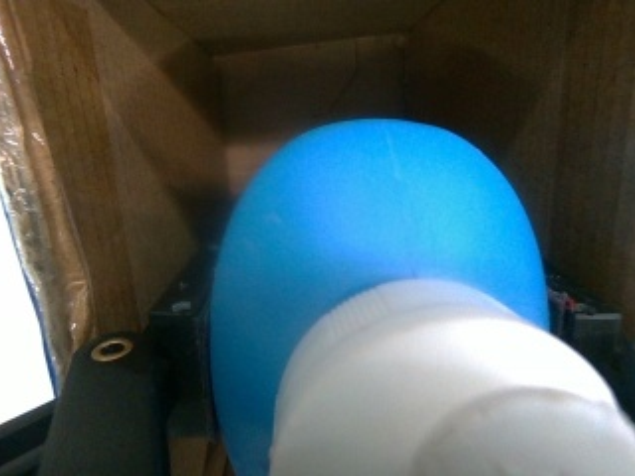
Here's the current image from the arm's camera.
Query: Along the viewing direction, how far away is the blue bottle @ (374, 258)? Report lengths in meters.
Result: 0.077
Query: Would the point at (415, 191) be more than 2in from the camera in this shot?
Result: Yes
